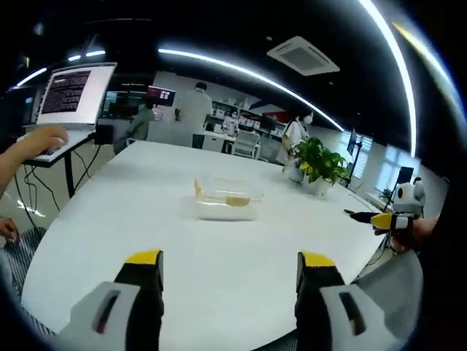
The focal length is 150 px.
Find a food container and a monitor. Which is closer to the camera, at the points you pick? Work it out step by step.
Food container: pixel (224, 199), depth ≈ 35.2 cm
Monitor: pixel (163, 96), depth ≈ 259.3 cm
Depths: 35.2 < 259.3
Closer: food container
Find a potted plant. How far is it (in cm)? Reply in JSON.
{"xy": [322, 164], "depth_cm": 76.1}
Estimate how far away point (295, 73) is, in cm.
283.7
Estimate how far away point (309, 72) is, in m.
2.150
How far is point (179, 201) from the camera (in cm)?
41.0
